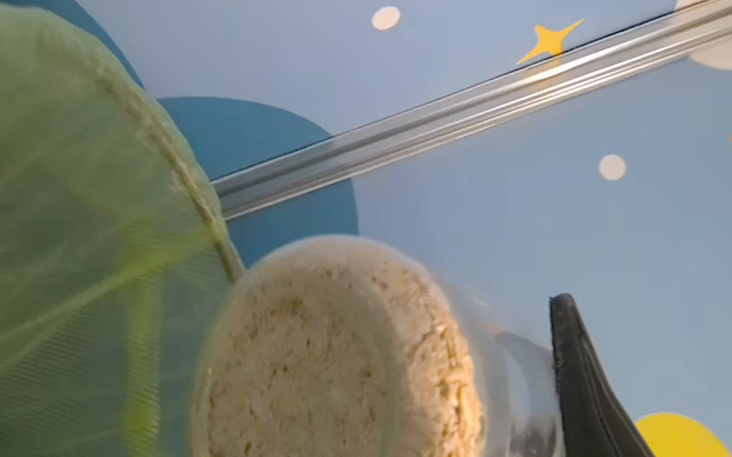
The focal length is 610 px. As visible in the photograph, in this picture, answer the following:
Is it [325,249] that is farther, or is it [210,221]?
[210,221]

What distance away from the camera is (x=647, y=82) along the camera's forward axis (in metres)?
0.646

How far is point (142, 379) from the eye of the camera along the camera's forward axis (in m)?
0.318

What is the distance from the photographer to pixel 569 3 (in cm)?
57.0

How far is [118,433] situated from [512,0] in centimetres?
44.4

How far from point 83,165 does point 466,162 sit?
450 millimetres

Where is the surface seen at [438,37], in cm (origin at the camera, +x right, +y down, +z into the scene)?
(6.0, -15.3, 55.6)

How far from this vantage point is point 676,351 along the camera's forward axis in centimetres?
56.7

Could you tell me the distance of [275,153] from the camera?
0.643 meters

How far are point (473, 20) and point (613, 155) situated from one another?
196mm

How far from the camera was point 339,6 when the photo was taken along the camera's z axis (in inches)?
19.34

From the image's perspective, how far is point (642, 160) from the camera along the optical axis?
2.041 feet

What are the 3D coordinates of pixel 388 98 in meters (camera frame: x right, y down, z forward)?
(0.019, -0.116, 0.619)

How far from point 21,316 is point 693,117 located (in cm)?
61.0

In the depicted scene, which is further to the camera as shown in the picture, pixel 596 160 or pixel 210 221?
pixel 596 160

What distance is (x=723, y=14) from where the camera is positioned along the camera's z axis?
63.1 cm

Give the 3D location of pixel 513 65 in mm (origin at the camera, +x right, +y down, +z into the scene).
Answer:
(141, -146, 630)

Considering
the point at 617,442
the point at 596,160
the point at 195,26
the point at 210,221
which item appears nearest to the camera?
the point at 617,442

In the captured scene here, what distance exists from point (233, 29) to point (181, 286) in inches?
9.65

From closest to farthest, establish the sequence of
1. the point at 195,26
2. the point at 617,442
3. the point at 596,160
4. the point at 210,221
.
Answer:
the point at 617,442
the point at 210,221
the point at 195,26
the point at 596,160

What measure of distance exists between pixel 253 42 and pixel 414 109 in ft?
0.657

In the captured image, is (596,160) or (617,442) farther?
(596,160)

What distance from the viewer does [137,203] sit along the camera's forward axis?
0.276 metres
